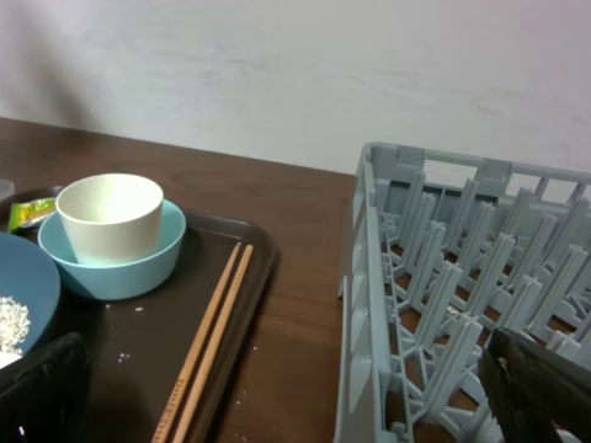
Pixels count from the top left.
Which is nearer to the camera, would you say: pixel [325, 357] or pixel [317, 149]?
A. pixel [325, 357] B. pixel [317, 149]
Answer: A
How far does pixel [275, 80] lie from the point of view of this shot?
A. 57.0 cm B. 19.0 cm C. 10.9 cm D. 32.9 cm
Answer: A
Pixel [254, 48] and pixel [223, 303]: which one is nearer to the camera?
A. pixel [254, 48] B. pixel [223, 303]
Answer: B
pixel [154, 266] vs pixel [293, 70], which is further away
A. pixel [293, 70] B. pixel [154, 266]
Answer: A
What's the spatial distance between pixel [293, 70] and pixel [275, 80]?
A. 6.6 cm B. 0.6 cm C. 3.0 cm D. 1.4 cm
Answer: C
